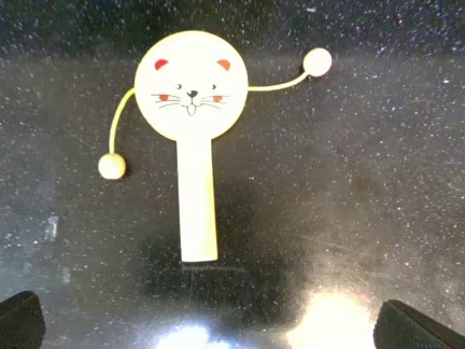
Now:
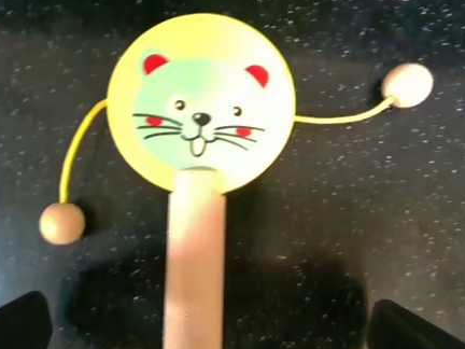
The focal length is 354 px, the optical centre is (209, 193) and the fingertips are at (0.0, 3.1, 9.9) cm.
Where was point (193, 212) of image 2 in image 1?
[191, 149]
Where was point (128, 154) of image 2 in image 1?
[150, 119]
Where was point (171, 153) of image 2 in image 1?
[175, 116]
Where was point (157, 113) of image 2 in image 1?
[165, 93]
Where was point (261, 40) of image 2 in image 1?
[224, 44]
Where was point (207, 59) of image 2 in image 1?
[192, 58]
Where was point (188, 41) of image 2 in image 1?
[180, 49]
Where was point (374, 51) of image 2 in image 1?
[297, 44]
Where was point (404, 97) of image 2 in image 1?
[315, 68]
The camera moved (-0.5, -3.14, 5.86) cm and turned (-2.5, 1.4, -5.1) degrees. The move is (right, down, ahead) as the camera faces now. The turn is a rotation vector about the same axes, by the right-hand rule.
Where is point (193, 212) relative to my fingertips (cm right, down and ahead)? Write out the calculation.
In image 1: (191, 149)
Lens distortion: small
Without the rotation = (191, 149) rotated by (2.5, -1.4, 5.1) degrees = (187, 131)
Parallax in y = 131 - 212 = -81 px
Pixels from centre = 131 - 193 = -62 px
Depth = (focal length * move down - pixels from centre * move ahead) / parallax = (354 * (-3.14) - (-62) * 5.86) / (-81) = (-1111.56 - (-363.32)) / (-81) = -748.24 / (-81) = 9.2 cm
Right of the camera = (x - centre x) * depth / focal length = (193 - 209) * 9.2 / 354 = -0.4 cm
Down from the camera = (y - centre y) * depth / focal length = (212 - 193) * 9.2 / 354 = 0.5 cm
Offset = (right, down, depth) - fingertips = (-0.4, 0.5, 9.2) - (0.0, 3.1, 9.9) = (-0.4, -2.6, -0.7) cm
If I closed now, would that point be between the fingertips? no
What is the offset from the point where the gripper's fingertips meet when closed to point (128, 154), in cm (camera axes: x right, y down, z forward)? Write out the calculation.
In image 1: (150, 119)
Lens distortion: small
Without the rotation = (150, 119) rotated by (2.5, -1.4, 5.1) degrees = (148, 97)
Parallax in y = 97 - 154 = -57 px
Pixels from centre = 97 - 193 = -96 px
Depth = (focal length * move down - pixels from centre * move ahead) / parallax = (354 * (-3.14) - (-96) * 5.86) / (-57) = (-1111.56 - (-562.56)) / (-57) = -549 / (-57) = 9.6 cm
Right of the camera = (x - centre x) * depth / focal length = (128 - 209) * 9.6 / 354 = -2.2 cm
Down from the camera = (y - centre y) * depth / focal length = (154 - 193) * 9.6 / 354 = -1.1 cm
Offset = (right, down, depth) - fingertips = (-2.2, -1.1, 9.6) - (0.0, 3.1, 9.9) = (-2.2, -4.2, -0.3) cm
If I closed now, would that point be between the fingertips? no
